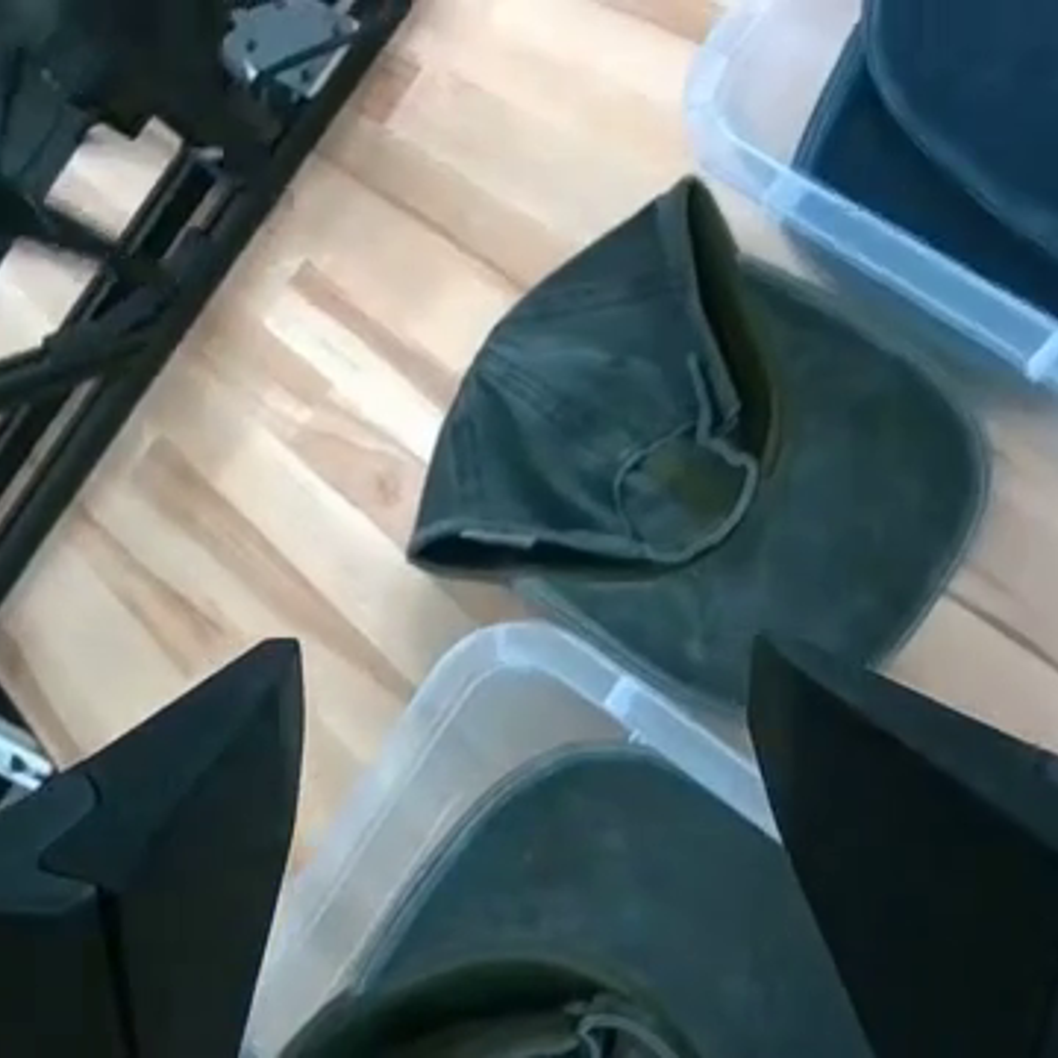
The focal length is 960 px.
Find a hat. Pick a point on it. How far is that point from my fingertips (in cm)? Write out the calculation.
Where the fingertips would meet: at (546, 684), depth ≈ 10.9 cm
Hat: at (709, 468), depth ≈ 40.7 cm
Ahead = object depth − fingertip depth = 40.7 − 10.9 = 29.8 cm
Right of the fingertips ≈ 9.9 cm
Down from the fingertips ≈ -4.1 cm
Straight-line distance = √(ahead² + right² + down²) = √(29.8² + 9.9² + (-4.1)²) = 31.7 cm
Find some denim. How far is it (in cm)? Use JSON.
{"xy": [859, 151], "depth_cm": 31.2}
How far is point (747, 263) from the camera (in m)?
0.385
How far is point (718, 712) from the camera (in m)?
0.373
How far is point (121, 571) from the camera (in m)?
0.562
